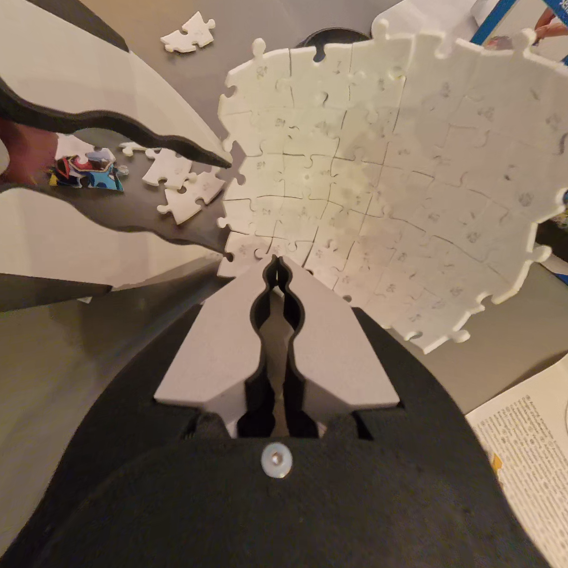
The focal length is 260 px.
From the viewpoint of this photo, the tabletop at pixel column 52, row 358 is 125 millimeters away.
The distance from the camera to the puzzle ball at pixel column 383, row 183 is 129 millimeters.
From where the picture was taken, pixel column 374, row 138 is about 121 millimeters away.
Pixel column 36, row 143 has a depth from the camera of 112 millimeters.
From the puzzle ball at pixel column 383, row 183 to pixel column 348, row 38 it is 153 millimeters.
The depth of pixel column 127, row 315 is 136 millimeters.
